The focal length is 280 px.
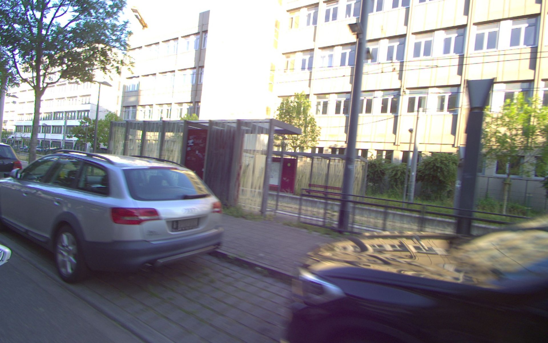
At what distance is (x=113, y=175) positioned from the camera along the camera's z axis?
323 cm

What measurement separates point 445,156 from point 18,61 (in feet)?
75.4

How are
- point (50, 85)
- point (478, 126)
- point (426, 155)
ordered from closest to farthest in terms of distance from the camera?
point (478, 126) → point (50, 85) → point (426, 155)

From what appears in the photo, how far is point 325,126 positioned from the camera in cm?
2839

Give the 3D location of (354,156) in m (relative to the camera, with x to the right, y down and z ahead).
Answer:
(1.89, -0.52, 6.76)

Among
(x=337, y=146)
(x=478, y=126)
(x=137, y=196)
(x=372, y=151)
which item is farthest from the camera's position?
(x=337, y=146)

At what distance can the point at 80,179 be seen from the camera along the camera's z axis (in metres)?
3.52

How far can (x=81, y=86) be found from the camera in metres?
8.05

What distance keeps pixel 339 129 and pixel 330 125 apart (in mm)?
1020

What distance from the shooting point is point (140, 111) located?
45511 millimetres

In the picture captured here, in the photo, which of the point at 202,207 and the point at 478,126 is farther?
the point at 478,126

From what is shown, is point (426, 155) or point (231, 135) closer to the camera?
point (231, 135)

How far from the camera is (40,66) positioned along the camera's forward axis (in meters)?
6.84

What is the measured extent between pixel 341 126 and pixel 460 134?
980cm

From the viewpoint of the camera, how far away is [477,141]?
18.1 ft

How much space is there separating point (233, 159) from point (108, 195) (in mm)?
5487

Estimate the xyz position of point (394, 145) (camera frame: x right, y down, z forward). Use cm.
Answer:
(1048, -281, 2479)

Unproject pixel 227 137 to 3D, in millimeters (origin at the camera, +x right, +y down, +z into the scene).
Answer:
(-1503, -1276, 8937)

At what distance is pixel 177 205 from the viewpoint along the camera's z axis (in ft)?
10.9

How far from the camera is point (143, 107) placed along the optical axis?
45.1 meters

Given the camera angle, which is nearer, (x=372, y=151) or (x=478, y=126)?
(x=478, y=126)

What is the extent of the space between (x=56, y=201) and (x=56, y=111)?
81.5 metres

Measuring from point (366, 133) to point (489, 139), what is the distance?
11847mm
